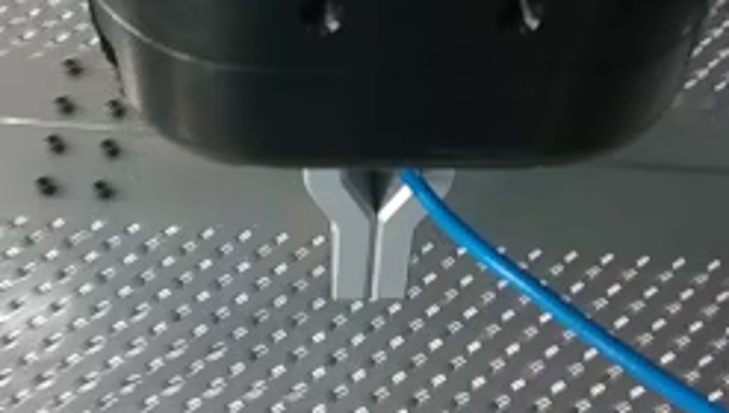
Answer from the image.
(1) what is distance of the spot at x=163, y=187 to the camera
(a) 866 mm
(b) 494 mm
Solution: (b) 494 mm
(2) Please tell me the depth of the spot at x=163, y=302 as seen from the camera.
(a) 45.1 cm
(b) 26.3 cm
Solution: (a) 45.1 cm
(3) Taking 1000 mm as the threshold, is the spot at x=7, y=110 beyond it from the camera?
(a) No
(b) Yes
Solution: (a) No
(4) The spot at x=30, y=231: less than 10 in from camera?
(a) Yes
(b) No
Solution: (b) No
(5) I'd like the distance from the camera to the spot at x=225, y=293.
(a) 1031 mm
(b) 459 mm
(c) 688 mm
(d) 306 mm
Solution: (b) 459 mm
